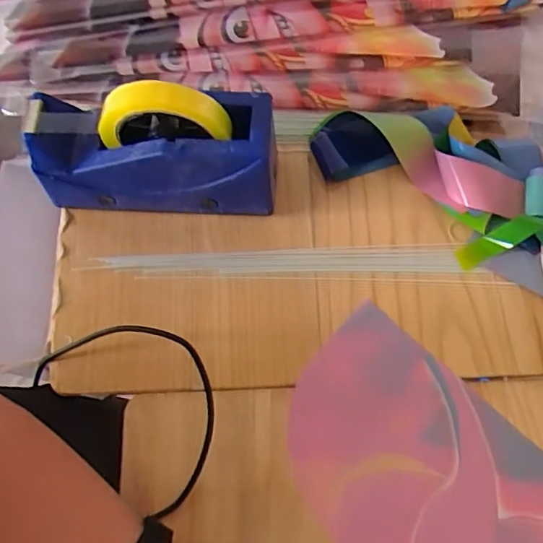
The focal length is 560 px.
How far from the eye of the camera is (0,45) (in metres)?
0.55

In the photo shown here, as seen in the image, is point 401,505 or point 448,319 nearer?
point 401,505

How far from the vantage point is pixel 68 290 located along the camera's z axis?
1.624 ft

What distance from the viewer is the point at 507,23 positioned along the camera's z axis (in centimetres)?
54.5

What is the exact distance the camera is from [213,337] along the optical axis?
18.84 inches

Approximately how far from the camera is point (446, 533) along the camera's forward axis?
425mm

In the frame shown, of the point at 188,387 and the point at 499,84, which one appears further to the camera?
the point at 499,84

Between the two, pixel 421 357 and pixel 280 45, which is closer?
pixel 421 357

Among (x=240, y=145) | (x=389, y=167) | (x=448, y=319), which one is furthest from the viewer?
(x=389, y=167)

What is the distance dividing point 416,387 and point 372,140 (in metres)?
0.23

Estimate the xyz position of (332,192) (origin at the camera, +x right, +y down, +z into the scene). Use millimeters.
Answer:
(57, -74, 528)

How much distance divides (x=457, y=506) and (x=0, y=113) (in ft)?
1.81

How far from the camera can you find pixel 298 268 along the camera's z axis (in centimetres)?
49.9

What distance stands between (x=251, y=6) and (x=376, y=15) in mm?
121

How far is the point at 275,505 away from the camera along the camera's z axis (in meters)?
0.44

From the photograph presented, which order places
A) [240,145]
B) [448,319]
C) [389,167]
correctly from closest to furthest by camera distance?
[240,145]
[448,319]
[389,167]

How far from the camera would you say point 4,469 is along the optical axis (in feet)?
1.15

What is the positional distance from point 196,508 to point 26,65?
17.54 inches

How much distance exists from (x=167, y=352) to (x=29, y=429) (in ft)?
0.43

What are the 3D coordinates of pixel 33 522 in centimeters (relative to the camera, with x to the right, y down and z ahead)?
(-14.8, 15.6, 34.8)

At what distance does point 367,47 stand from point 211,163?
0.697 feet

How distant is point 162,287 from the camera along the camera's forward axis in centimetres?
49.2

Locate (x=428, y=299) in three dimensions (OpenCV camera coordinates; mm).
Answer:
(135, 24, 481)
